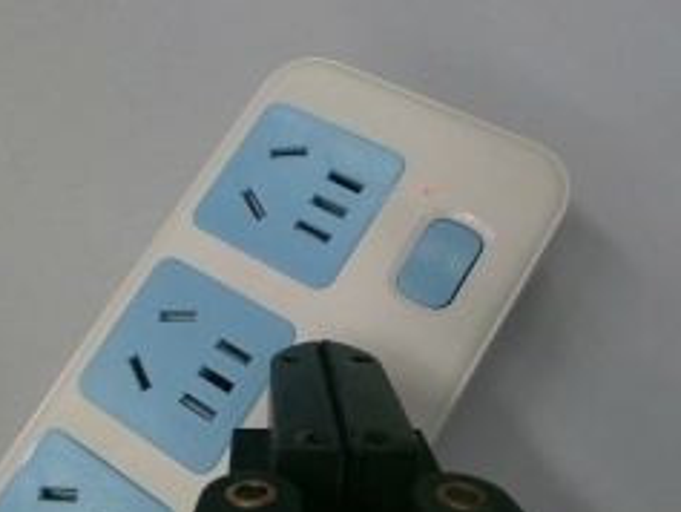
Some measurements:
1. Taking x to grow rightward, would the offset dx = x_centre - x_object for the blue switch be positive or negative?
negative
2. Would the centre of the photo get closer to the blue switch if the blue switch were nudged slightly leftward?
yes
